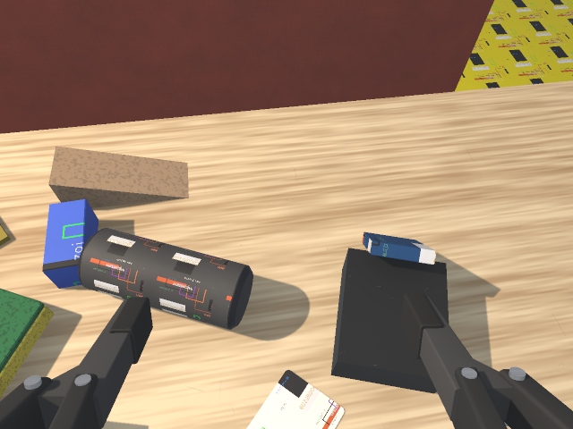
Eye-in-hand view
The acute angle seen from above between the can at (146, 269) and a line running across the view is 16°.
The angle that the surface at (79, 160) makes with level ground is 19°.
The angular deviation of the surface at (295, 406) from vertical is 90°.
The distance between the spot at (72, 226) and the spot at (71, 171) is 0.06 m.
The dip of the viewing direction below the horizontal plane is 56°.
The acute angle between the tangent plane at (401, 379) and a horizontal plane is 90°.
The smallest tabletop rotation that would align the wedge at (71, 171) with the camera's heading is 79°.
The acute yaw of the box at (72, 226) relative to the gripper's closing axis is 79°.
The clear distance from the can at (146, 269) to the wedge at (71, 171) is 0.05 m.
